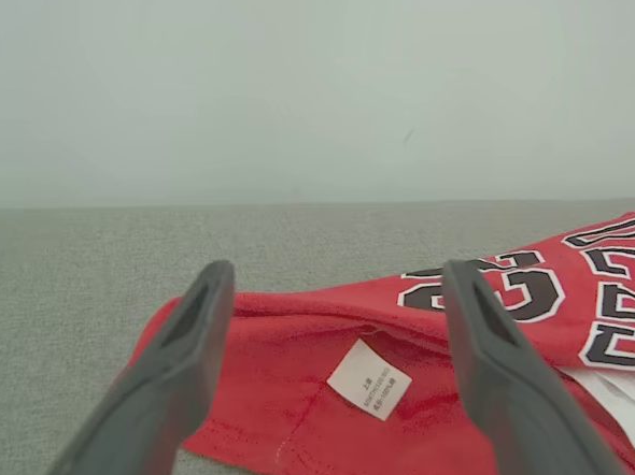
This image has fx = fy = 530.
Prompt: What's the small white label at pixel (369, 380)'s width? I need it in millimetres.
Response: Approximately 29 mm.

